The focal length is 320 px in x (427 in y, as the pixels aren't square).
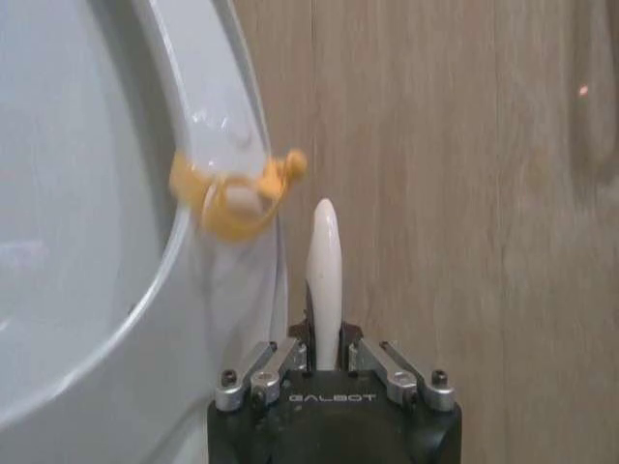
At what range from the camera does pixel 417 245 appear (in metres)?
0.45

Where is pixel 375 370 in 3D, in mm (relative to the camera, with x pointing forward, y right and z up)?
(138, 26, -44)

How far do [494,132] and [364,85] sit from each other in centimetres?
19.5

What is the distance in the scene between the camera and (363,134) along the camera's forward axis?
49.1 cm

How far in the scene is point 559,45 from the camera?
373 millimetres

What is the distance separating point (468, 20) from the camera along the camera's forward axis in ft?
1.39

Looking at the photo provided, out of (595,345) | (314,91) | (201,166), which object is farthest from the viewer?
(314,91)

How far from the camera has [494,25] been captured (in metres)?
0.41

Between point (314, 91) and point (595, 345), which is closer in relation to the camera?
point (595, 345)

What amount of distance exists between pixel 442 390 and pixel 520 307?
33.9cm

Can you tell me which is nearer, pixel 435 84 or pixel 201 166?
pixel 201 166

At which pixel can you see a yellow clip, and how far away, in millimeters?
(237, 192), 190 millimeters

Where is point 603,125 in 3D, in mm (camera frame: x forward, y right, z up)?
(352, 323, 96)

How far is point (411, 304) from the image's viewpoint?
1.482 feet

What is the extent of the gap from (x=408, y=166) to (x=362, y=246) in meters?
0.11

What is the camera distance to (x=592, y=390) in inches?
13.97

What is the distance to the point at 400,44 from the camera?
46.7cm

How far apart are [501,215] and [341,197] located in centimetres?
22.4
